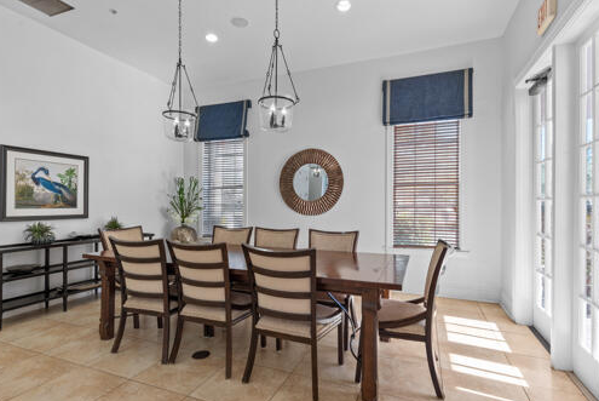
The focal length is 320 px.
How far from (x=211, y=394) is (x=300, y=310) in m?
0.80

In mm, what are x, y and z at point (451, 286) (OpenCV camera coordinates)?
(1965, 1110, 4093)

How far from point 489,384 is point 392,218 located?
2416 millimetres

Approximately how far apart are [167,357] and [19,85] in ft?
11.3

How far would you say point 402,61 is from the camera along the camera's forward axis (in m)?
4.33

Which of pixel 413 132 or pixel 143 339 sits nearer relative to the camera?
pixel 143 339

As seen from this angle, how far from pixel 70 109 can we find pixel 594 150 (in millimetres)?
5268

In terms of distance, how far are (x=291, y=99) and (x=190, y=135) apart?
1222mm

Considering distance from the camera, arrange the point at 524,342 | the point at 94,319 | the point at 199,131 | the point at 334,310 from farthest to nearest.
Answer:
1. the point at 199,131
2. the point at 94,319
3. the point at 524,342
4. the point at 334,310

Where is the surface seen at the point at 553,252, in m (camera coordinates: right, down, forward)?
(1.96, 0.40, 2.45)

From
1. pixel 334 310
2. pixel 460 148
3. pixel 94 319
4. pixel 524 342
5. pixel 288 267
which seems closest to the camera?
pixel 288 267

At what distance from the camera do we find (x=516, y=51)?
11.0 ft

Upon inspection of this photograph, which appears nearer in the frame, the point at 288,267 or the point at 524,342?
the point at 288,267

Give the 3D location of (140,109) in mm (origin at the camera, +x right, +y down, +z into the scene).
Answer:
(-2480, -1417, 4953)

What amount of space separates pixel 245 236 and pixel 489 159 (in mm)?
3101

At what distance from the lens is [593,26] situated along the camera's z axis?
209 cm

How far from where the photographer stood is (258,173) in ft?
16.9

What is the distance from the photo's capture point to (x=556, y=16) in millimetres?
2303

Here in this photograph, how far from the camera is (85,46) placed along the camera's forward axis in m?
4.14

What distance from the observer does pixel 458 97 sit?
13.1 feet

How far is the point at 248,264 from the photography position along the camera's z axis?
6.88 feet

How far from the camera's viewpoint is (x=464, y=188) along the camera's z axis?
4026 mm

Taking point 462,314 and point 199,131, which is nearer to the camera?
point 462,314
